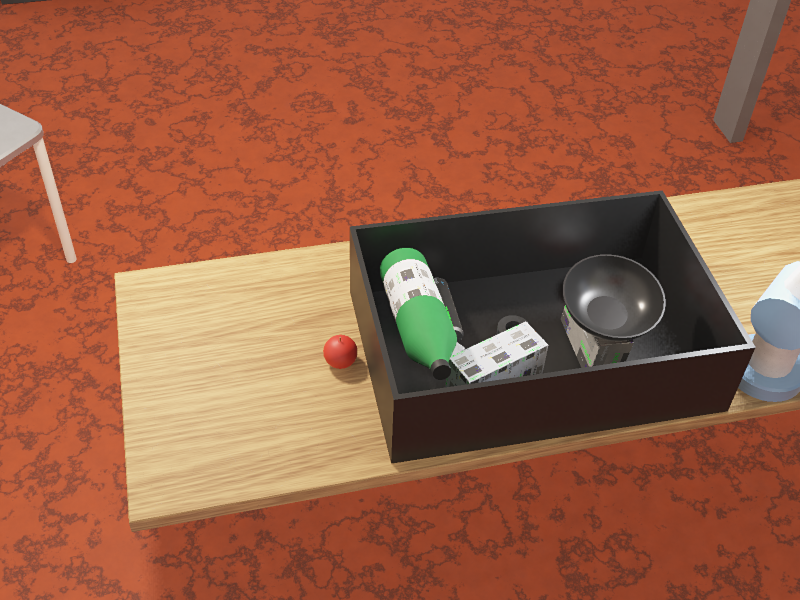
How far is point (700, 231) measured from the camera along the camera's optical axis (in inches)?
81.89

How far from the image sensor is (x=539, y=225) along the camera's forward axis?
6.199 ft

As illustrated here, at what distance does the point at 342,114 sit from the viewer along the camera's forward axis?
11.142 ft

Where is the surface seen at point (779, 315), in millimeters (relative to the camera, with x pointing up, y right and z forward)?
(-25, 623, 1650)

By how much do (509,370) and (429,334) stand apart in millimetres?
161

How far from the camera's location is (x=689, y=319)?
1838 millimetres

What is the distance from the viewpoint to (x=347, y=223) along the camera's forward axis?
3.017 meters

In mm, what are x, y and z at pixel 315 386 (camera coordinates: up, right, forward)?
(-152, -148, 1767)

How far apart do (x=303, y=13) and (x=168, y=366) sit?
2.379 metres

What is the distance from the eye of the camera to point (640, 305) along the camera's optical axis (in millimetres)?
1762

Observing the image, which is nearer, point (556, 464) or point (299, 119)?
point (556, 464)

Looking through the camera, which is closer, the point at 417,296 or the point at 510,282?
the point at 417,296

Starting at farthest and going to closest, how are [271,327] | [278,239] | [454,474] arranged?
1. [278,239]
2. [454,474]
3. [271,327]

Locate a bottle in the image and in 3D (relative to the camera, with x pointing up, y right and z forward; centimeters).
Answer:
[419,310], at (-1.7, 3.2, 166.5)

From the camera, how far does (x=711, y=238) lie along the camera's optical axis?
81.35 inches

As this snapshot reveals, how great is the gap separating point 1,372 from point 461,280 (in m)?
1.324

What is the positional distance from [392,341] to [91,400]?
1042mm

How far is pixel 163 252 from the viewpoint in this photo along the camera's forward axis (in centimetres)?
290.7
